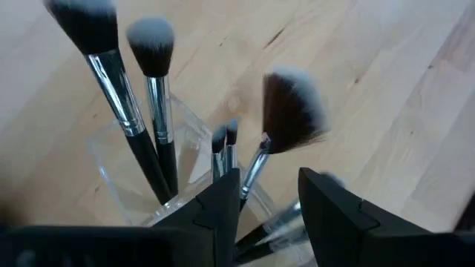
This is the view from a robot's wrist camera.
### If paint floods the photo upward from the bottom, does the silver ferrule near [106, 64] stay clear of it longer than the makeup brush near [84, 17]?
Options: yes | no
no

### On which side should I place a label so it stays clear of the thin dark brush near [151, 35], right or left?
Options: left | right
right

